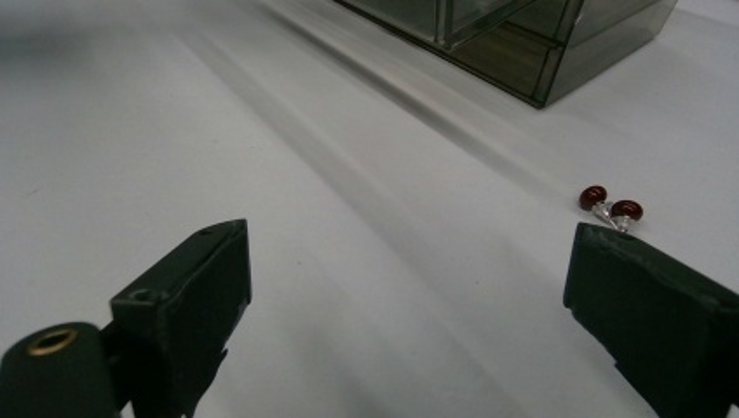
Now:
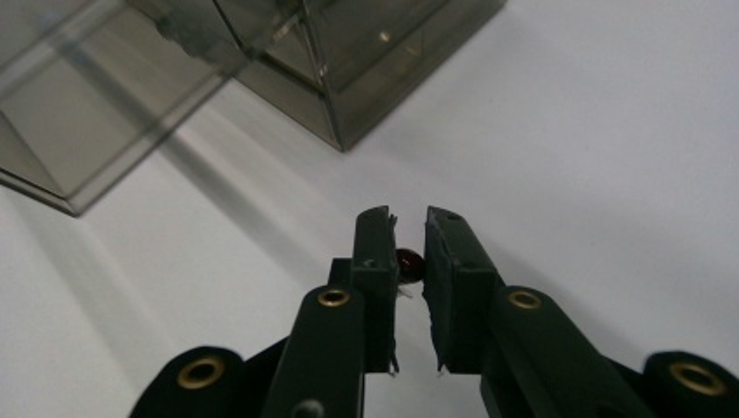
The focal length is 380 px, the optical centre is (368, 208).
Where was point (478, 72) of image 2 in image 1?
[643, 76]
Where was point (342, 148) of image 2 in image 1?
[541, 104]
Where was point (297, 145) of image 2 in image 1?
[496, 99]
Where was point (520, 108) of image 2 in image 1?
[687, 103]
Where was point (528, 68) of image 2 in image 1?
[687, 79]
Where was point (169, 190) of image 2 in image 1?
[385, 113]
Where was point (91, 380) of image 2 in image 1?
[335, 231]
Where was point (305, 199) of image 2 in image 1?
[512, 134]
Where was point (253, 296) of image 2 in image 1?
[479, 192]
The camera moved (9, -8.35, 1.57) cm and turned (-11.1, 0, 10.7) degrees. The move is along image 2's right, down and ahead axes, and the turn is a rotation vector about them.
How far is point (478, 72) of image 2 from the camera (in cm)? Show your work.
Match in image 1: (643, 76)
Lens distortion: small
Corrected for the turn = (643, 76) rotated by (11.1, 0, -10.7) degrees = (633, -70)
Shift in x = 633 - 478 = 155 px
Pixels from centre = 633 - 368 = 265 px
Depth = (focal length * move right - pixels from centre * move ahead) / shift = (380 * 9 - 265 * 1.57) / 155 = (3420 - 416.05) / 155 = 3003.95 / 155 = 19.4 cm
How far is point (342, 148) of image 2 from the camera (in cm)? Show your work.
Match in image 1: (541, 104)
Lens distortion: small
Corrected for the turn = (541, 104) rotated by (11.1, 0, -10.7) degrees = (524, -15)
Shift in x = 524 - 342 = 182 px
Pixels from centre = 524 - 368 = 156 px
Depth = (focal length * move right - pixels from centre * move ahead) / shift = (380 * 9 - 156 * 1.57) / 182 = (3420 - 244.92) / 182 = 3175.08 / 182 = 17.4 cm
